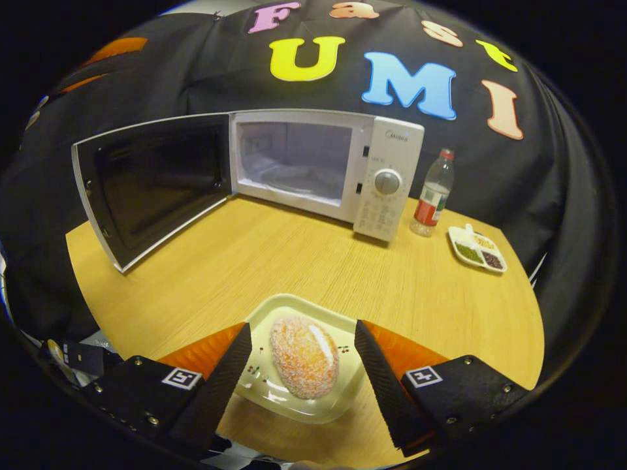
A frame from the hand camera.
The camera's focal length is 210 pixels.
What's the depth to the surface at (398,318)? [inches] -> Roughly 9.5 inches.
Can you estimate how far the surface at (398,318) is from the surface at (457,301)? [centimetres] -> Roughly 12.4 centimetres.
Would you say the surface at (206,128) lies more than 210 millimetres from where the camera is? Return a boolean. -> True
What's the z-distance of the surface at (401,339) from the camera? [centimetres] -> Roughly 10.7 centimetres.
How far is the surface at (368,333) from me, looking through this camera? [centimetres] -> Roughly 12.0 centimetres.
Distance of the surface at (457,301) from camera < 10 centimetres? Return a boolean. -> False
